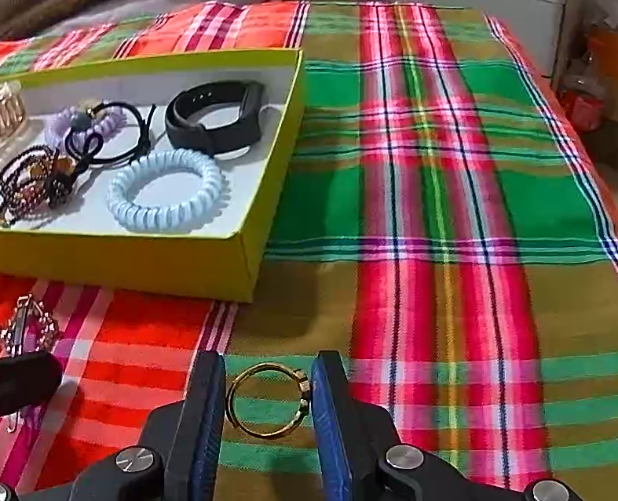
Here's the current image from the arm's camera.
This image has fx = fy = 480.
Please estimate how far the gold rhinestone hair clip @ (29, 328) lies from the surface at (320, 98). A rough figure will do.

204 millimetres.

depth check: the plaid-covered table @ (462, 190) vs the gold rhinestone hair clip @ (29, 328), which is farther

The plaid-covered table.

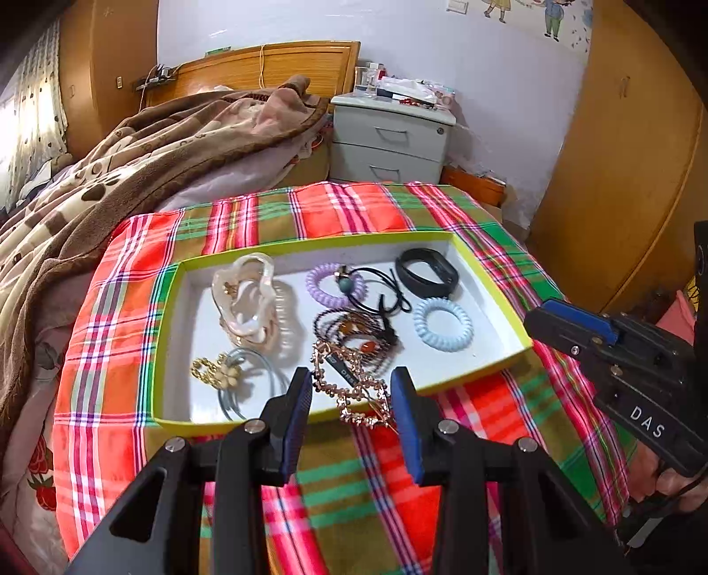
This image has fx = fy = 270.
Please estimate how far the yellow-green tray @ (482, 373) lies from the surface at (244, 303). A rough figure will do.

203 millimetres.

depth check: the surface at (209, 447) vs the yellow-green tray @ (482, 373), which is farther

The yellow-green tray @ (482, 373).

